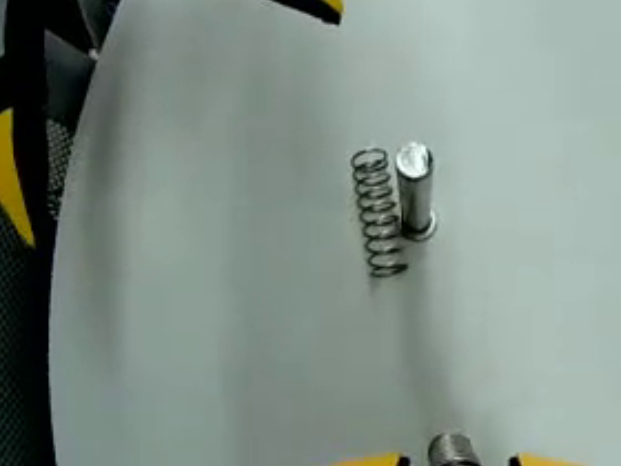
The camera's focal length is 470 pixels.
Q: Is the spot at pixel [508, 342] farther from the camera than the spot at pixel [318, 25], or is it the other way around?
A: the spot at pixel [318, 25]
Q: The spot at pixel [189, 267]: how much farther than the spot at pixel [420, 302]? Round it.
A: 1 inch
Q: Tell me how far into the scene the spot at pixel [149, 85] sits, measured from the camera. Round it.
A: 10 inches
